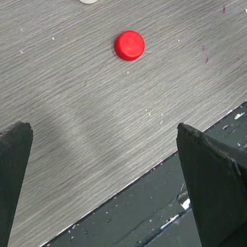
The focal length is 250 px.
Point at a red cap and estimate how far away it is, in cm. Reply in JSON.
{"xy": [129, 44], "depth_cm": 26.4}
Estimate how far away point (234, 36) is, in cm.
31.3
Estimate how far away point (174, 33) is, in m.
0.292
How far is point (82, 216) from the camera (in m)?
0.248
